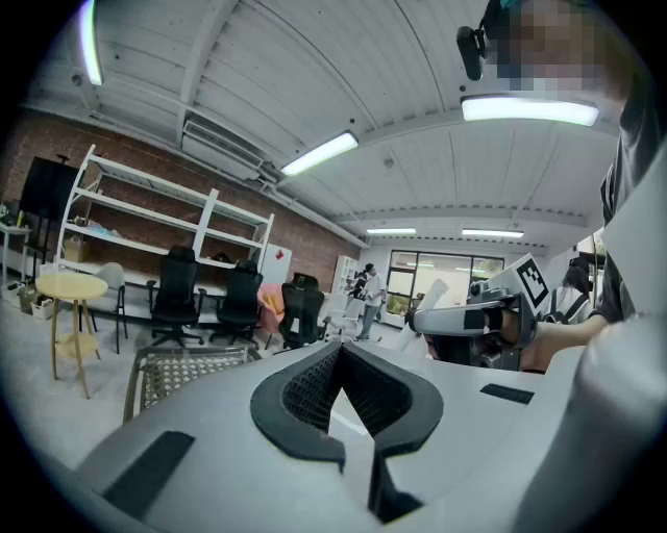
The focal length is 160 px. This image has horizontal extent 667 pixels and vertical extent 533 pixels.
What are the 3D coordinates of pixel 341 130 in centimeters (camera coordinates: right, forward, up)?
(5.6, 142.6, 151.0)

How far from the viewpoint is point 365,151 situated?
167.4 cm

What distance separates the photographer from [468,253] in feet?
10.884

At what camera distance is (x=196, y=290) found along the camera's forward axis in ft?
5.163

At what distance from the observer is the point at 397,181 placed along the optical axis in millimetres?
2107

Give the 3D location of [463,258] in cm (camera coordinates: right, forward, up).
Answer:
(338.0, 352.9, 20.4)

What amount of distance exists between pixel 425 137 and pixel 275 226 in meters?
2.777

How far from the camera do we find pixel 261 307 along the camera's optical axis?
187.1 cm

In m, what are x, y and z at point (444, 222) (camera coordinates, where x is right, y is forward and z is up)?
(2.246, 2.834, 0.918)

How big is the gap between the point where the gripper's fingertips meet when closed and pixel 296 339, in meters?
1.641

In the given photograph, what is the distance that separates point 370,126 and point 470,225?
110.26 inches

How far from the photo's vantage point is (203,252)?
2013 millimetres

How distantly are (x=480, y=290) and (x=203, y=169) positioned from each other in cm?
323.4

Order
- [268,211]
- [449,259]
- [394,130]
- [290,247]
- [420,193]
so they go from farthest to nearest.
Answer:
[449,259], [290,247], [268,211], [420,193], [394,130]

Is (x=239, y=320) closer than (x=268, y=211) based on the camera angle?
Yes

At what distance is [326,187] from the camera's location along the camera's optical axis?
2.699m

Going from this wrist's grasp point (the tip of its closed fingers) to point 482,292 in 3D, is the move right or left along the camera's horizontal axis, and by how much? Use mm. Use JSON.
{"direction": "right", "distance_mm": 192}

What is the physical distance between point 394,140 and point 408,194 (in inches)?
50.49

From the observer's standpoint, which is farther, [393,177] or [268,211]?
[268,211]

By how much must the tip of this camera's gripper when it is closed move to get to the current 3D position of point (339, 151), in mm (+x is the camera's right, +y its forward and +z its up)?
(22, 1288, 1230)

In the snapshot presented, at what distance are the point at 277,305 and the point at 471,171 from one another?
314.8cm

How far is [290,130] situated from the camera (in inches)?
59.00

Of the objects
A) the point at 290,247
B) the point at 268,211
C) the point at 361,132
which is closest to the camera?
the point at 361,132

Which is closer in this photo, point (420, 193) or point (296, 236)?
point (420, 193)

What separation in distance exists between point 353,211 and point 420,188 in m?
1.636

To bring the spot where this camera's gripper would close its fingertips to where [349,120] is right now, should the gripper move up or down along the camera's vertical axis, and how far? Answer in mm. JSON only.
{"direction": "up", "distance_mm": 1556}

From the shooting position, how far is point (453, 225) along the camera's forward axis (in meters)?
2.835
